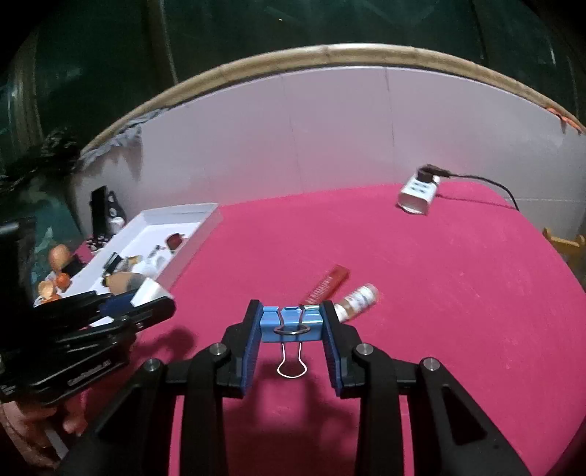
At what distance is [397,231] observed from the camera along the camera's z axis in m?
0.30

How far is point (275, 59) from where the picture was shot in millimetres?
324

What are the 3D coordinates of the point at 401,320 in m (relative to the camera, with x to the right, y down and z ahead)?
(0.108, 0.071, 0.192)

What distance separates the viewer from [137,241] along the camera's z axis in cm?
43.4

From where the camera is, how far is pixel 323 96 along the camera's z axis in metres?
0.34

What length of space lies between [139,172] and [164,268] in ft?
1.12

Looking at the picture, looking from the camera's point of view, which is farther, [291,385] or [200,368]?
[291,385]

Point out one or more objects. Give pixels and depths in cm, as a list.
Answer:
- blue binder clip [291,323]: 10.5 cm

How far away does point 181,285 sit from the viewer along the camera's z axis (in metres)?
0.29

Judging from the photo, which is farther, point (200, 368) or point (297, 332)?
point (297, 332)

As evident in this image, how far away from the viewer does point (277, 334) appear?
10.4 centimetres

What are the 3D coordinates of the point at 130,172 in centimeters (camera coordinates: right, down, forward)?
(-40.8, -19.0, 44.3)

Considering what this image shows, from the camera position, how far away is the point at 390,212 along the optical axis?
34.0cm

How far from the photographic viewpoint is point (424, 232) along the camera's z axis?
28.5 centimetres

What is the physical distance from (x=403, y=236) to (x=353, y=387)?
27.2cm

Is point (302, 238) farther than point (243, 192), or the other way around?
point (243, 192)

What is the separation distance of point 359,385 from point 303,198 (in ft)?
1.31

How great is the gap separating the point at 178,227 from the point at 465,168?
2.133 ft
